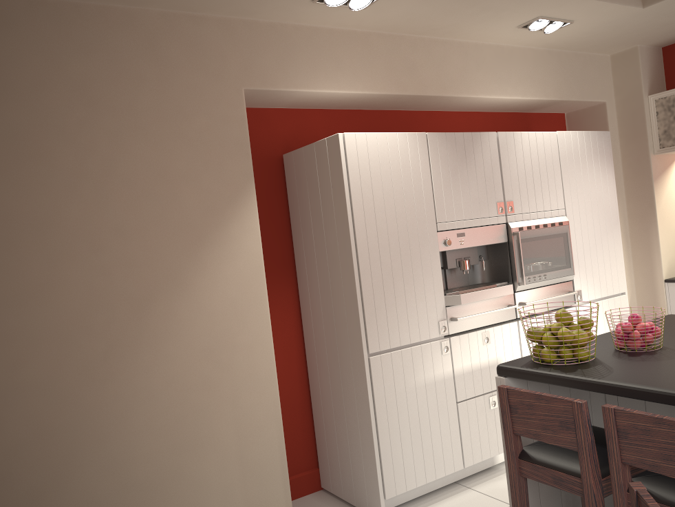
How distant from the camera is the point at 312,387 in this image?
13.4 ft

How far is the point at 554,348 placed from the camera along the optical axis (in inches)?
107

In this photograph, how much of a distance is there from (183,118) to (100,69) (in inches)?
18.6

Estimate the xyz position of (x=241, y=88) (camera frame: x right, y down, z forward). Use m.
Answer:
(-0.55, -0.95, 3.49)

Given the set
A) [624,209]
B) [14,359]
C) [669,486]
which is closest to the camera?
[669,486]

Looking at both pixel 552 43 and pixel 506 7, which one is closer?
pixel 506 7

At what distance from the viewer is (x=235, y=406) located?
3.40 meters

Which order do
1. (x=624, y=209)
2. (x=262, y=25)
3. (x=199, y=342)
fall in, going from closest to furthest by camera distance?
(x=199, y=342) → (x=262, y=25) → (x=624, y=209)

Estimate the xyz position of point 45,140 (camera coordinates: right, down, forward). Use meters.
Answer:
(-1.41, -0.54, 2.94)

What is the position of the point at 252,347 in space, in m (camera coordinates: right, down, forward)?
(-0.48, 0.53, 3.47)

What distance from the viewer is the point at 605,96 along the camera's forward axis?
17.4 ft

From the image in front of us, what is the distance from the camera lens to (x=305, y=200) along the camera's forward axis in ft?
12.8

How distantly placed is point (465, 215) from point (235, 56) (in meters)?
1.73

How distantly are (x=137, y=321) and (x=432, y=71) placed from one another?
102 inches

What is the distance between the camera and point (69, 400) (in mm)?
2956

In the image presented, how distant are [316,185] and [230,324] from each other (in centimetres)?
99

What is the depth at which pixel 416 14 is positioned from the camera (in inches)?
149

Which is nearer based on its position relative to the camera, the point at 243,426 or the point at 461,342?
the point at 243,426

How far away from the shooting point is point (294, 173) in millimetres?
3964

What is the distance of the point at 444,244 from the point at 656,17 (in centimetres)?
241

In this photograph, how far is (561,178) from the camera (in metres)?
4.48

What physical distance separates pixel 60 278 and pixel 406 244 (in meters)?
1.92

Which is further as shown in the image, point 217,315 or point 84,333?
point 217,315
